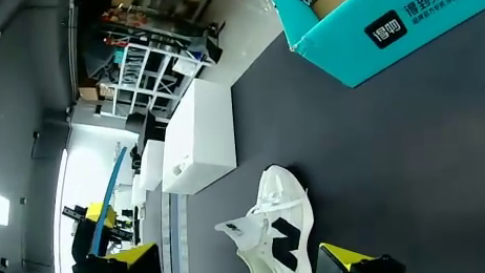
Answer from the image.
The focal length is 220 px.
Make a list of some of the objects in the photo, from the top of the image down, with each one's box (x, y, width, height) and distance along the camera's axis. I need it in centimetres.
- white metal rack: [101, 43, 112, 79], 366.8 cm
- white box: [163, 79, 74, 116], 60.9 cm
- white box: [140, 140, 25, 51], 158.3 cm

